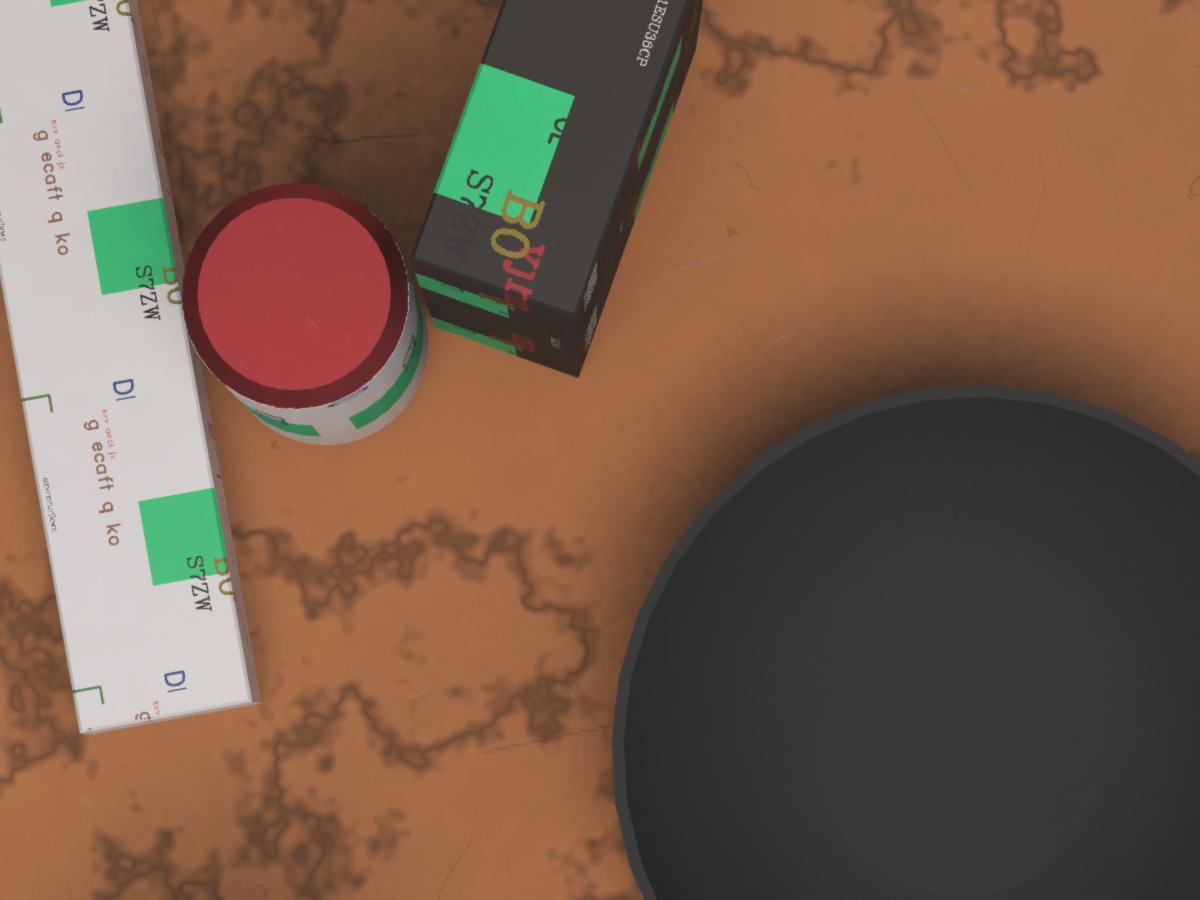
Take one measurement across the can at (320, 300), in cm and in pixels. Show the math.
Actual span ≈ 5.2 cm
Edges: (230, 391), (389, 232)
Apparent span = √((389 - 230)² + (391 - 232)²) = 225 px
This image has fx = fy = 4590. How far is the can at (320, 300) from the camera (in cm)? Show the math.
Depth = focal length · actual span / apparent span = 4590 · 5.2 / 225 = 106.1 cm
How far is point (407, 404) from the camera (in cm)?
119.6
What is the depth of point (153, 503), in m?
1.17
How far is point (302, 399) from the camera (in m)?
1.07
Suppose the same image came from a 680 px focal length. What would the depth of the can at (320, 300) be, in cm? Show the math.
Depth = focal length · actual span / apparent span = 680 · 5.2 / 225 = 15.7 cm
